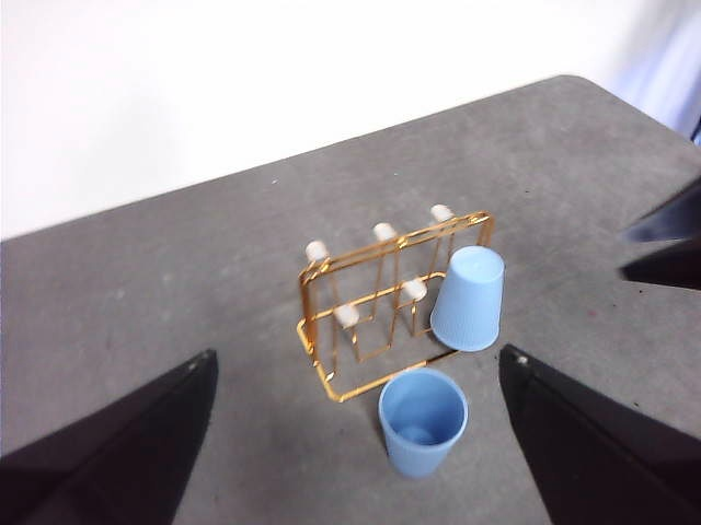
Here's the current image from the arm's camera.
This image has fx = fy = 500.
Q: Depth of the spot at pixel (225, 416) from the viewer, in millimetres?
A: 583
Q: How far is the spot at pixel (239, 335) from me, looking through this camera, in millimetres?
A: 660
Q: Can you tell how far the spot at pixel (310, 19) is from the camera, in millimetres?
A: 760
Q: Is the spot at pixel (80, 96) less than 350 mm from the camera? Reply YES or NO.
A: NO
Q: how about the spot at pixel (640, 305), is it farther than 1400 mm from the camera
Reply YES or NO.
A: NO
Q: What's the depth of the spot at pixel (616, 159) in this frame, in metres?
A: 0.911
